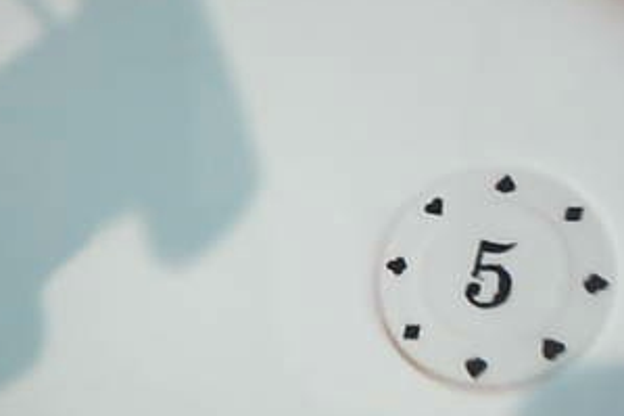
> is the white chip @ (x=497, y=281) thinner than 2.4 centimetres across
no
